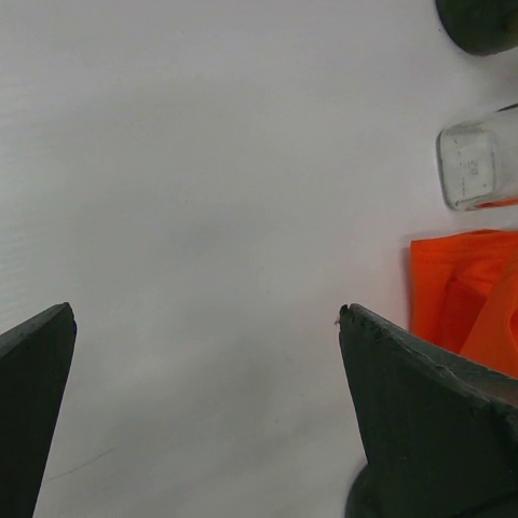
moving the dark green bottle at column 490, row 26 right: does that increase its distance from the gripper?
Yes
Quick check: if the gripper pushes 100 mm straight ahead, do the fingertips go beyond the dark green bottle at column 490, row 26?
No
